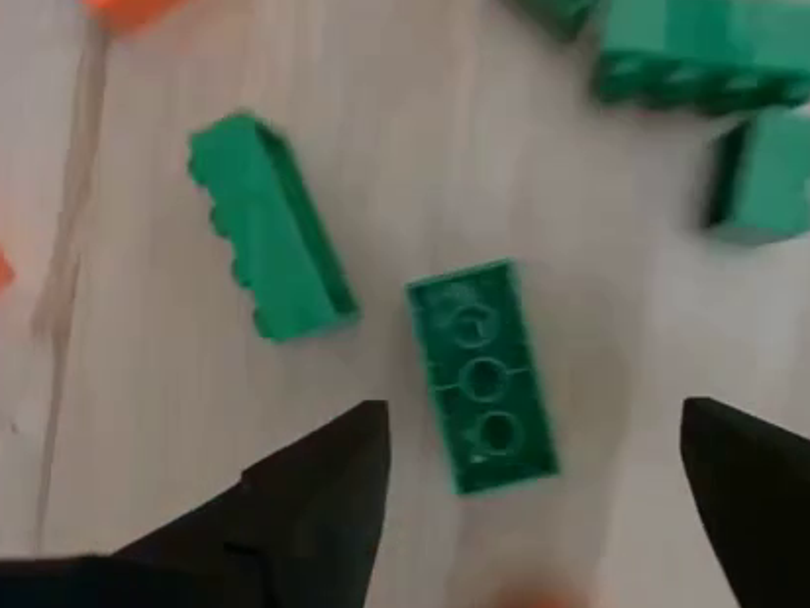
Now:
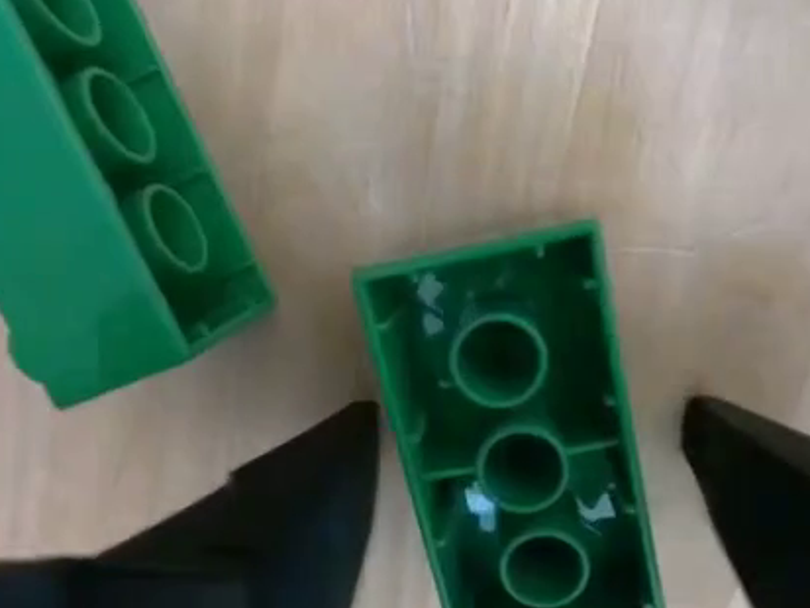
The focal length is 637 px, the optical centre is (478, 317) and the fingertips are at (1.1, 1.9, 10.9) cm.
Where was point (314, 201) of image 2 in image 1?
[385, 265]
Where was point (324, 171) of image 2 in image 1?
[391, 251]
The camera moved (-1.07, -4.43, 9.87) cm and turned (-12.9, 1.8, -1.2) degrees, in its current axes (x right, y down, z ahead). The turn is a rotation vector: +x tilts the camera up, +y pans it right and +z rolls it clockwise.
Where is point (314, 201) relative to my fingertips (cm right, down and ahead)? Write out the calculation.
In image 1: (385, 265)
Lens distortion: small
Without the rotation = (385, 265) rotated by (12.9, -1.8, 1.2) degrees = (362, 112)
Shift in y = 112 - 201 = -89 px
Pixels from centre = 112 - 317 = -205 px
Depth = (focal length · move down - pixels from centre · move ahead) / shift = (637 · (-4.43) - (-205) · 9.87) / (-89) = (-2821.91 - (-2023.35)) / (-89) = -798.56 / (-89) = 9.0 cm
Right of the camera = (x - centre x) · depth / focal length = (314 - 478) · 9.0 / 637 = -2.3 cm
Down from the camera = (y - centre y) · depth / focal length = (201 - 317) · 9.0 / 637 = -1.6 cm
Offset = (right, down, depth) - fingertips = (-2.3, -1.6, 9.0) - (1.1, 1.9, 10.9) = (-3.4, -3.5, -1.9) cm
Between the fingers? no
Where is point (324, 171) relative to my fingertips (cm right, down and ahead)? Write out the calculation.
In image 1: (391, 251)
Lens distortion: small
Without the rotation = (391, 251) rotated by (12.9, -1.8, 1.2) degrees = (368, 97)
Shift in y = 97 - 171 = -74 px
Pixels from centre = 97 - 317 = -220 px
Depth = (focal length · move down - pixels from centre · move ahead) / shift = (637 · (-4.43) - (-220) · 9.87) / (-74) = (-2821.91 - (-2171.4)) / (-74) = -650.51 / (-74) = 8.8 cm
Right of the camera = (x - centre x) · depth / focal length = (324 - 478) · 8.8 / 637 = -2.1 cm
Down from the camera = (y - centre y) · depth / focal length = (171 - 317) · 8.8 / 637 = -2.0 cm
Offset = (right, down, depth) - fingertips = (-2.1, -2.0, 8.8) - (1.1, 1.9, 10.9) = (-3.2, -3.9, -2.1) cm
Between the fingers? no
